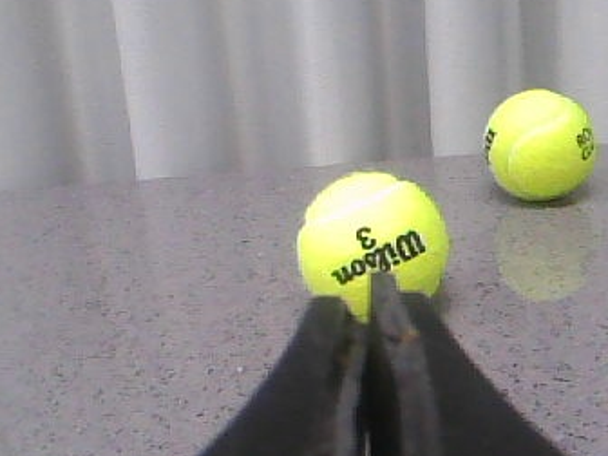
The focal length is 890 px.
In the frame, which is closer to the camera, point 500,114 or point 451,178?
point 500,114

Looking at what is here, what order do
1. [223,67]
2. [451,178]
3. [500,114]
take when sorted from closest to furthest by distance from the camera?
1. [500,114]
2. [451,178]
3. [223,67]

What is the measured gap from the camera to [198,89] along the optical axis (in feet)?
2.223

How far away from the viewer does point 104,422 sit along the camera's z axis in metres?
0.352

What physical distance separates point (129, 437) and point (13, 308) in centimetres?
16.2

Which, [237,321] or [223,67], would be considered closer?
[237,321]

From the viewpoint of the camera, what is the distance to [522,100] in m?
0.526

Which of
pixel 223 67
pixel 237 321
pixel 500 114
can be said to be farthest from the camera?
pixel 223 67

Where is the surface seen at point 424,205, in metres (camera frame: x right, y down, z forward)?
(0.053, -0.010, 0.387)

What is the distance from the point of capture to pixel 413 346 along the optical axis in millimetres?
102

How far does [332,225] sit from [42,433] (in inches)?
5.41

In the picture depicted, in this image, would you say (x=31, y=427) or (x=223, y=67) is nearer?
(x=31, y=427)

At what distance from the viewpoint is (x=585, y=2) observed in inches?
24.16

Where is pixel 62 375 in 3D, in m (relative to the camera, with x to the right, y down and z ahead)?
(-0.102, 0.062, 0.394)

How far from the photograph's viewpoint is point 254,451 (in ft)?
0.267

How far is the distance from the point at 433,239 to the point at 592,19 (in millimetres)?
316

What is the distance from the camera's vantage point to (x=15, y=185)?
0.701 metres

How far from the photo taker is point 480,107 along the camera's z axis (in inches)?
25.76

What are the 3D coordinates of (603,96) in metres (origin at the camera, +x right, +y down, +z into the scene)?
(0.219, -0.095, 0.631)

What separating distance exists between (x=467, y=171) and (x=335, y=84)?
11.9 centimetres

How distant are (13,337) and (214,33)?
0.310 m

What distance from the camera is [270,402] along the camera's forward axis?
93 mm
